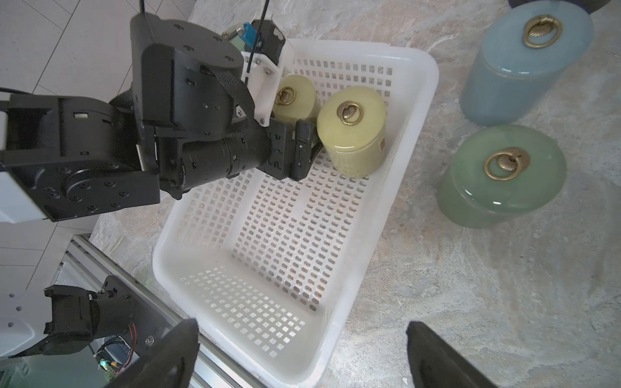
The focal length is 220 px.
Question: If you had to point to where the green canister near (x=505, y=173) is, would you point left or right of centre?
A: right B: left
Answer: A

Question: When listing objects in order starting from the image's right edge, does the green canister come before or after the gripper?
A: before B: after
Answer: A

